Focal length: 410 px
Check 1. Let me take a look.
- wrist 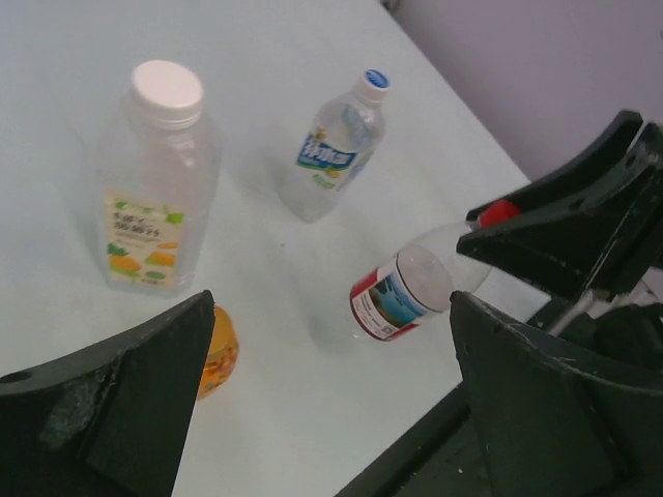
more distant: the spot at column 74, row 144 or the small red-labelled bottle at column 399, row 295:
the spot at column 74, row 144
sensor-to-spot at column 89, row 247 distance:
15.2 inches
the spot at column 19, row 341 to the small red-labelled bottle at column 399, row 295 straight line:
12.3 inches
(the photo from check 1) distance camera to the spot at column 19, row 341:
13.0 inches
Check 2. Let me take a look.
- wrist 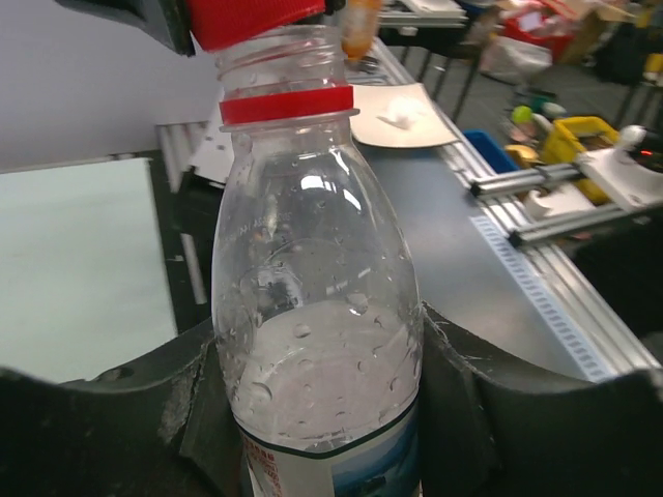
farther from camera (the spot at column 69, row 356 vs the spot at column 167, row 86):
the spot at column 167, row 86
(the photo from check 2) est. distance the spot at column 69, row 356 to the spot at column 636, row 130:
38.1 inches
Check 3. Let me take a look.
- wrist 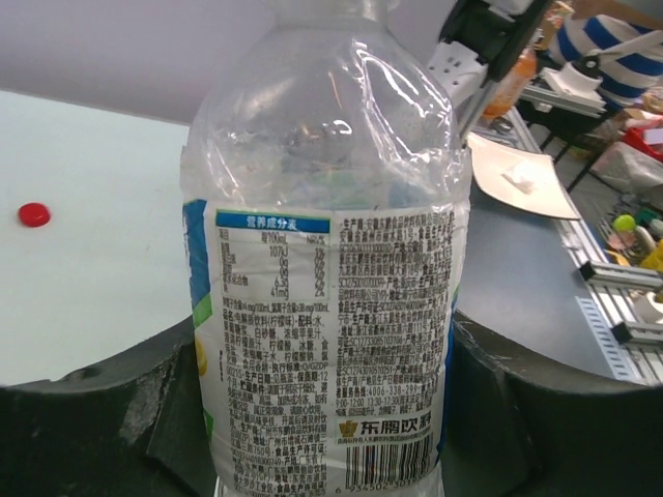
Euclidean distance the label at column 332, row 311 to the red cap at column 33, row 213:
21.4 inches
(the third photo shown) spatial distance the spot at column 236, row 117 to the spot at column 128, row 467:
2.8 inches
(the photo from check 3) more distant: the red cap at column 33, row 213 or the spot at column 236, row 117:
the red cap at column 33, row 213
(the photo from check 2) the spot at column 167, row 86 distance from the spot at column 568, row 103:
128.0 inches
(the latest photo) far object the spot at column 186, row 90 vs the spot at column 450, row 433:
the spot at column 186, row 90
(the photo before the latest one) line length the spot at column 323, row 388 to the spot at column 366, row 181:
1.9 inches
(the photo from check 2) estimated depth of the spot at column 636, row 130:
29.1 inches
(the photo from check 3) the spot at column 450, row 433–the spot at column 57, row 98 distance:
33.4 inches
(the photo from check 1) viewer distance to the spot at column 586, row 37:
26.8 inches
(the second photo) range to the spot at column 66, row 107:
25.0 inches
